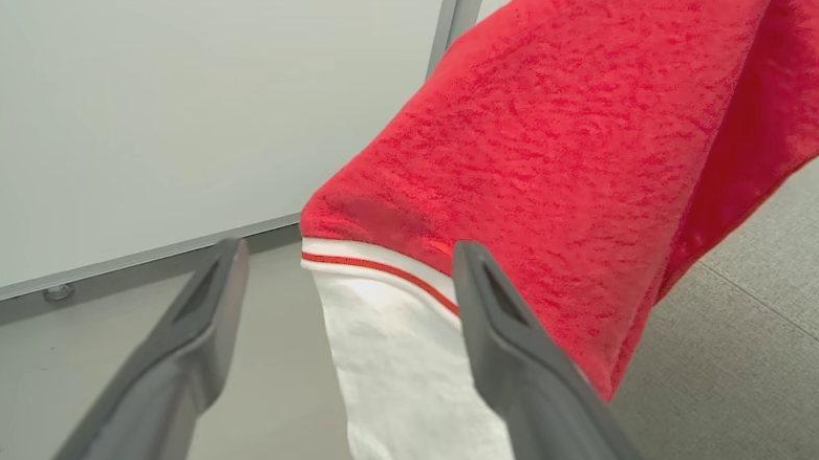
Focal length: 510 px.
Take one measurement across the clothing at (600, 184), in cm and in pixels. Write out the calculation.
Actual span ≈ 13.0 cm
Edges: (442, 62), (696, 259)
Apparent span = √((696 - 442)² + (259 - 62)²) = 321 px
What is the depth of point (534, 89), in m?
0.191
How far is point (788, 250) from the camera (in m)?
0.387
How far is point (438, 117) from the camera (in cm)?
20.2
